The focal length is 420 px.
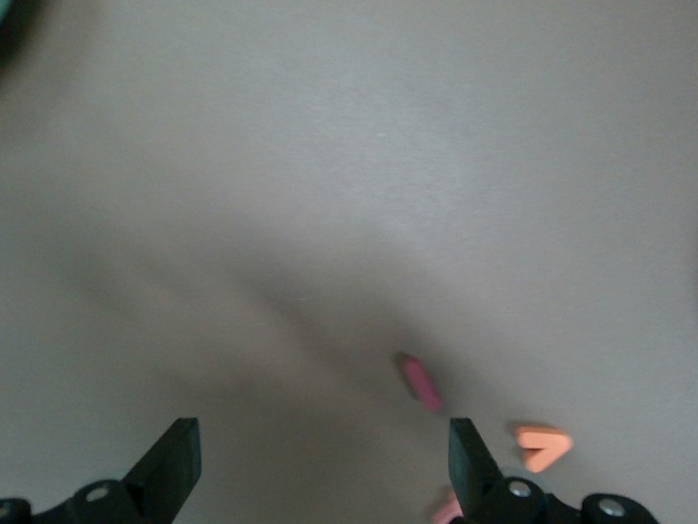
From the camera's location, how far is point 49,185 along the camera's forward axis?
0.222 m

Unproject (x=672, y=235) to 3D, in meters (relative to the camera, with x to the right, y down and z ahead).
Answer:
(0.160, -0.016, 0.209)

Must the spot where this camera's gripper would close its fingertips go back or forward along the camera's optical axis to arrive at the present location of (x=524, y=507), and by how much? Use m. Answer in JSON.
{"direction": "back", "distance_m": 0.067}

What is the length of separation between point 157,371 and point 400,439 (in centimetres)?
13.7

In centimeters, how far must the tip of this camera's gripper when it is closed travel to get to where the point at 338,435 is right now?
7.0

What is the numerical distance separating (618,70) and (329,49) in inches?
5.54

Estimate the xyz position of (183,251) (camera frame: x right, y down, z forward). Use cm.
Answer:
(-8.9, -0.8, 22.2)

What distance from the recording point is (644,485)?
222 mm

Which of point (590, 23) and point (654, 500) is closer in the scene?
point (590, 23)

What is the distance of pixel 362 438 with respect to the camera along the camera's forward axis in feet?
0.747

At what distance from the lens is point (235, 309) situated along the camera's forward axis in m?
0.224

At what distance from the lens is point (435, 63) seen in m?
0.206

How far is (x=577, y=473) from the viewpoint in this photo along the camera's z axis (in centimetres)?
22.3

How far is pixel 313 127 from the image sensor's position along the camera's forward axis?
0.212 metres

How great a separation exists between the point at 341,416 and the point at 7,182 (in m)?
0.218

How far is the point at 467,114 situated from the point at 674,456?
0.683 ft

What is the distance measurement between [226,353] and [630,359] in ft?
0.694

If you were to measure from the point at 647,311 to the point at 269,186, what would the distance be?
20.3 cm

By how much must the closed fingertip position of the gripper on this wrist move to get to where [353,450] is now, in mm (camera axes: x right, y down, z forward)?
(11, 37, 64)

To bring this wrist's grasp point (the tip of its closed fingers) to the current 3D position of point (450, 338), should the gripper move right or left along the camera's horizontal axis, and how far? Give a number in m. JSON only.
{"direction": "right", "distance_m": 0.062}

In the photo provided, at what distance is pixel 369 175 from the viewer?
213 millimetres

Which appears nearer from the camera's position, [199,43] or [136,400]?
[199,43]

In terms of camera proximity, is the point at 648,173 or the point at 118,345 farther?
the point at 118,345

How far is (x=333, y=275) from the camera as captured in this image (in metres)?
0.219

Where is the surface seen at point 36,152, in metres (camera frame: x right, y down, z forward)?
(-0.166, -0.060, 0.221)
